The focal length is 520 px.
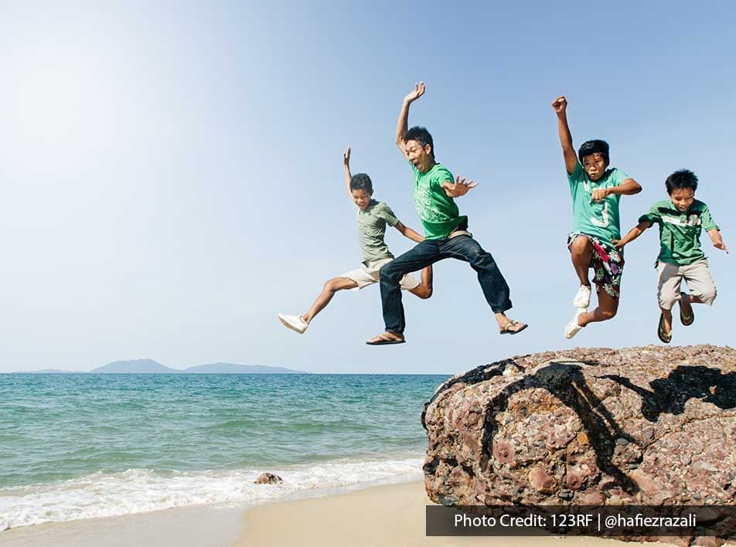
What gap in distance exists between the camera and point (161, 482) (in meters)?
12.7

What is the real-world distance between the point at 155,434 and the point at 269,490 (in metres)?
10.1

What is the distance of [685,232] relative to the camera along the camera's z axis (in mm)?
6348

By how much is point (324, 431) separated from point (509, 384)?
1539 cm

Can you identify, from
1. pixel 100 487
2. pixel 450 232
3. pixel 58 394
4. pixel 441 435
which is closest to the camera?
pixel 450 232

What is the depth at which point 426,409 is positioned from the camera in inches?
352

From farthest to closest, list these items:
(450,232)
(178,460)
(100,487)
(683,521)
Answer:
(178,460) → (100,487) → (683,521) → (450,232)

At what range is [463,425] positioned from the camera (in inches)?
309

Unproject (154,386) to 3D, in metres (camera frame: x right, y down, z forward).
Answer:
(-22.60, 11.98, 55.06)

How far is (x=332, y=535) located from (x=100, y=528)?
418 cm

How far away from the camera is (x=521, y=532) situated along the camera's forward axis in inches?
299

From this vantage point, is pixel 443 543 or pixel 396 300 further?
pixel 443 543

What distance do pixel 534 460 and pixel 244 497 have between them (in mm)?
6812

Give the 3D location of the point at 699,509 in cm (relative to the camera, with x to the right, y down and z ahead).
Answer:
(427, 305, 671)

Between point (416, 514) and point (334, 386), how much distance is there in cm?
5741

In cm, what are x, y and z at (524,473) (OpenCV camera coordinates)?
(214, 273, 711)

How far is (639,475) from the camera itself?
6.94m

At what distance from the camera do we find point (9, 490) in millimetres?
11945

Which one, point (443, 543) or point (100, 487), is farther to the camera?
point (100, 487)

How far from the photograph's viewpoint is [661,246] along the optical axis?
257 inches

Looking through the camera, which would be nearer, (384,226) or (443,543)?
(384,226)

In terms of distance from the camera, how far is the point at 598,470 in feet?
22.8

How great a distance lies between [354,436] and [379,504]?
10565 mm
